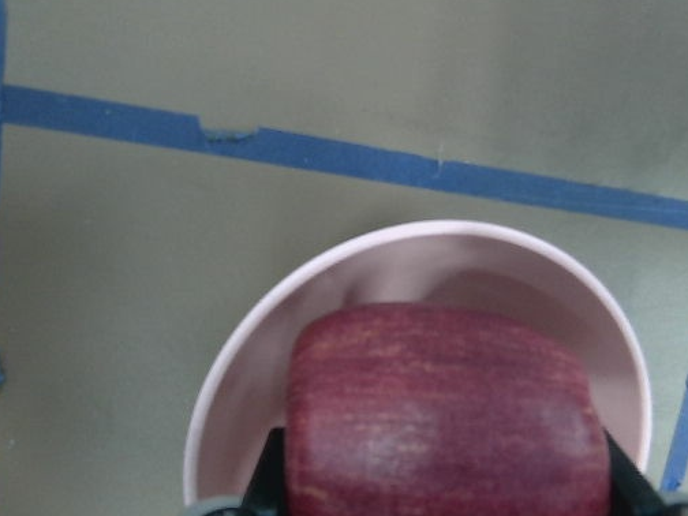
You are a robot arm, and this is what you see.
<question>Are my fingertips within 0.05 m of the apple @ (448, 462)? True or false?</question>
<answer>True</answer>
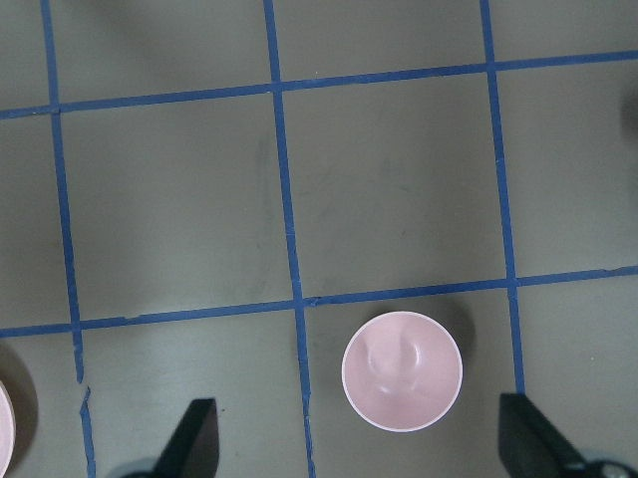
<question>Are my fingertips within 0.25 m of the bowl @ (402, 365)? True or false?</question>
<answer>False</answer>
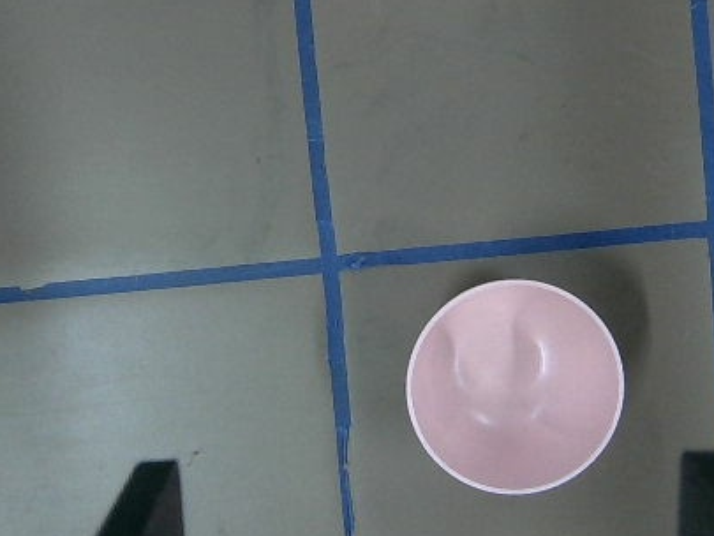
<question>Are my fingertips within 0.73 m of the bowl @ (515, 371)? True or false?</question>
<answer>True</answer>
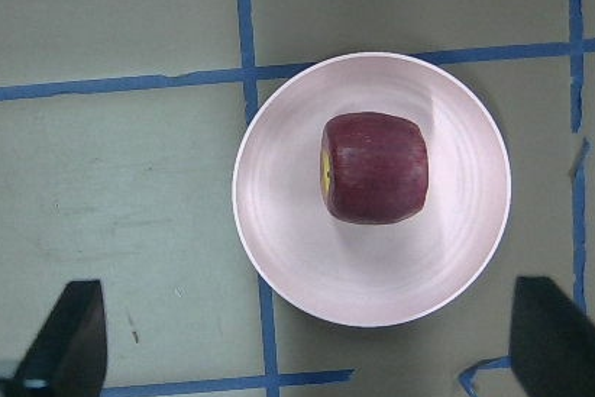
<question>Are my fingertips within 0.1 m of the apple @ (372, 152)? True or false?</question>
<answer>False</answer>
